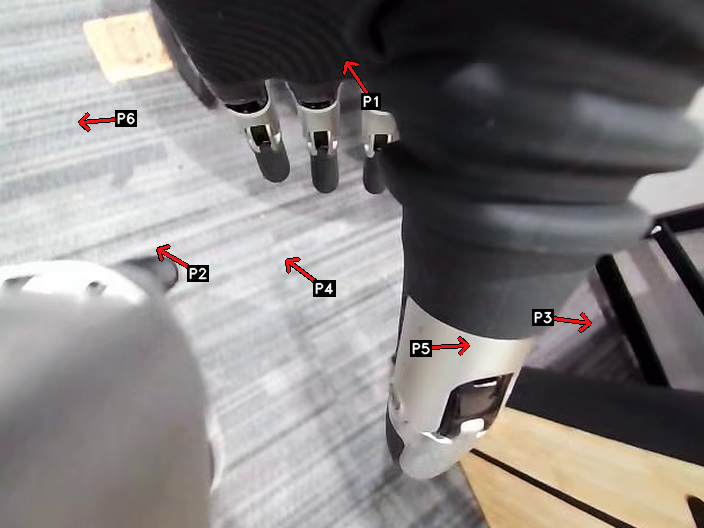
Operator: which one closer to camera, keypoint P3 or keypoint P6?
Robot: Keypoint P6.
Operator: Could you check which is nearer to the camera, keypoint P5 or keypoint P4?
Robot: Keypoint P5.
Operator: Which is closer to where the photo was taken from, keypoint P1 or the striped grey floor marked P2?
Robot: Keypoint P1.
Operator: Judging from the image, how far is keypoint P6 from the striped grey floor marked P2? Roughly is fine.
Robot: ~26 centimeters.
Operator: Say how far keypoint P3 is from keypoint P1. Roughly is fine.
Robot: ~105 centimeters.
